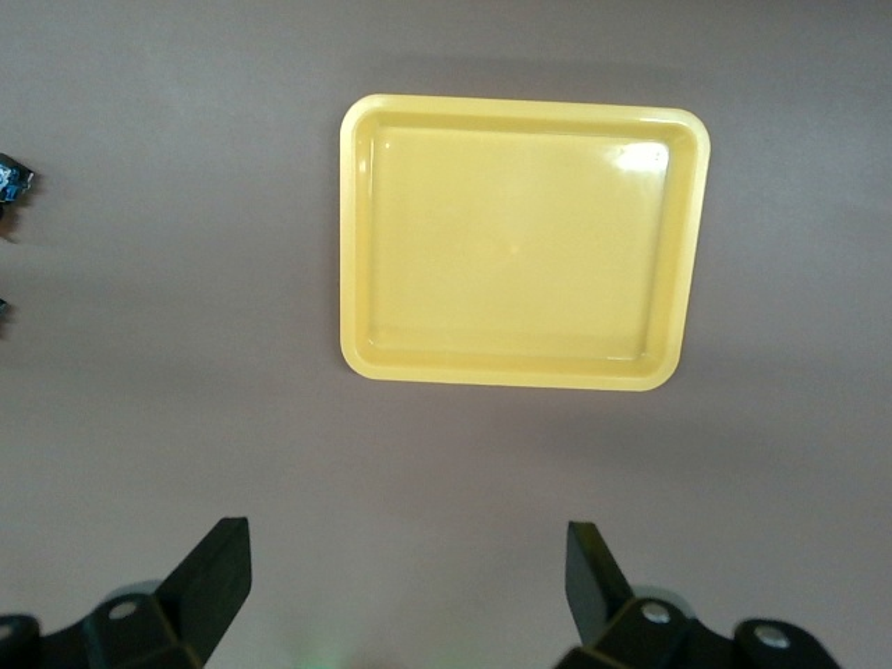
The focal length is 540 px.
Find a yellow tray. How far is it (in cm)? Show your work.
Pixel: (519, 236)
Endpoints: (340, 235), (695, 251)
Span in pixels = sqrt((695 - 340)^2 + (251 - 235)^2) = 355 px
Actual span: about 33.2 cm
Depth = focal length * actual span / span in pixels = 540 * 33.2 / 355 = 50.5 cm
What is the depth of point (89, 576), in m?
0.625
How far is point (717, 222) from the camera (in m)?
0.521
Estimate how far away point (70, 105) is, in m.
0.504
